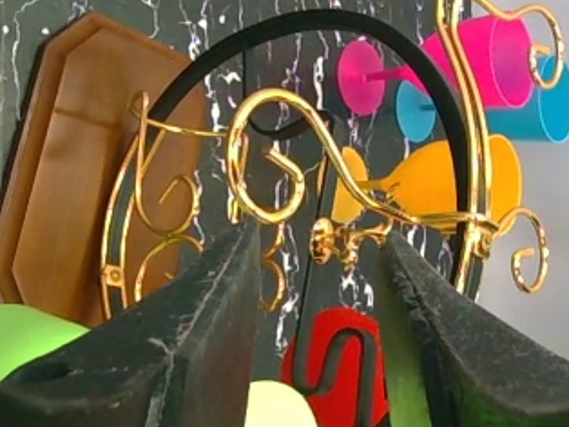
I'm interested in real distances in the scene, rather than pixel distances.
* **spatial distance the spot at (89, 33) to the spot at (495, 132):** 38.8 cm
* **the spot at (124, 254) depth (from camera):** 48.2 cm
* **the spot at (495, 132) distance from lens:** 66.8 cm
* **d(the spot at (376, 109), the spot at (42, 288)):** 38.7 cm
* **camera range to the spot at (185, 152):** 53.7 cm
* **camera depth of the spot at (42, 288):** 46.1 cm
